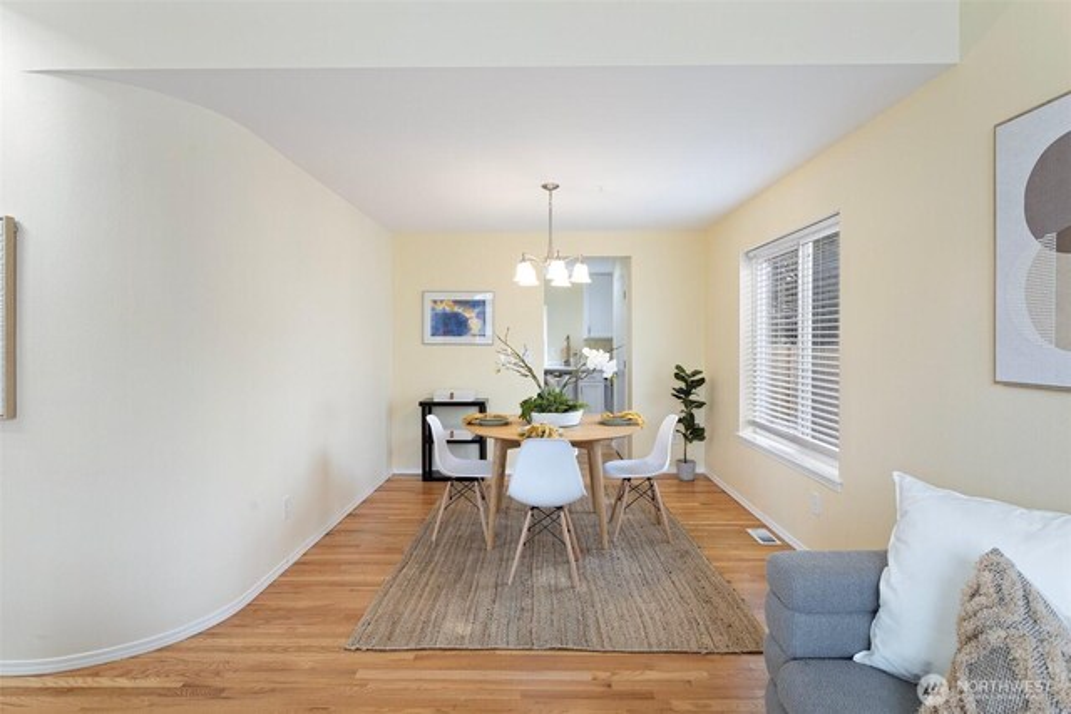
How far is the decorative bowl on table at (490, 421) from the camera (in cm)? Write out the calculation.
Opposite edges: (472, 420), (509, 422)
Physical span ≈ 24.2 cm
Span in the image = √((509 - 472)² + (422 - 420)²) = 37 px
Focal length ≈ 540 px
Distance from the camera = focal length · physical span / span in the image = 540 · 24.2 / 37 = 353.2 cm
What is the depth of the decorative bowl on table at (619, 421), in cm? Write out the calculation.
Opposite edges: (600, 422), (638, 422)
Physical span ≈ 24.6 cm
Span in the image = 638 - 600 = 38 px
Distance from the camera = focal length · physical span / span in the image = 540 · 24.6 / 38 = 349.6 cm
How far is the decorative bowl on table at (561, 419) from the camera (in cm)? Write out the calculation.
Opposite edges: (531, 420), (584, 416)
Physical span ≈ 32.8 cm
Span in the image = √((584 - 531)² + (420 - 416)²) = 53 px
Distance from the camera = focal length · physical span / span in the image = 540 · 32.8 / 53 = 334.2 cm
